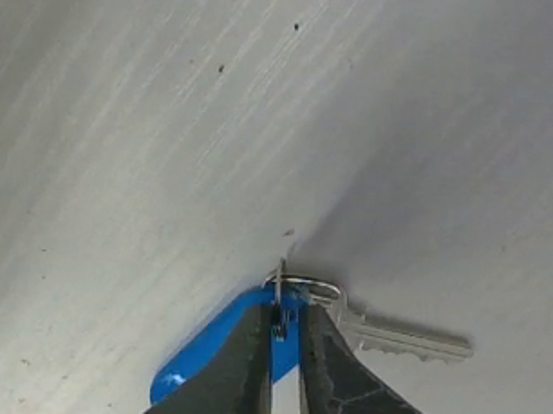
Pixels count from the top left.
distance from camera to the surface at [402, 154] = 5.8 in
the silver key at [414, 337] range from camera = 6.5 in
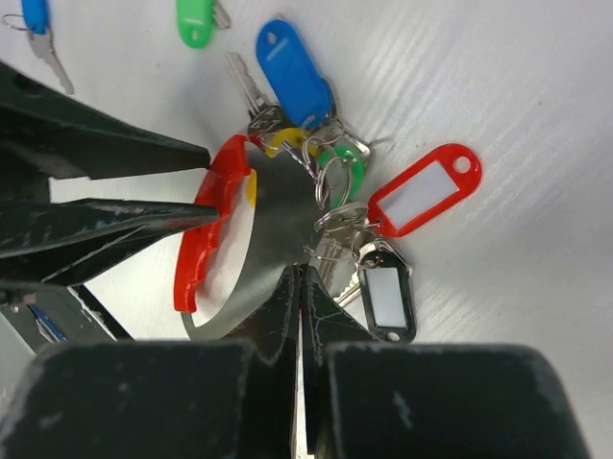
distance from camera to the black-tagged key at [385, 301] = 6.6 in
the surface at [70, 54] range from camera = 9.0 in
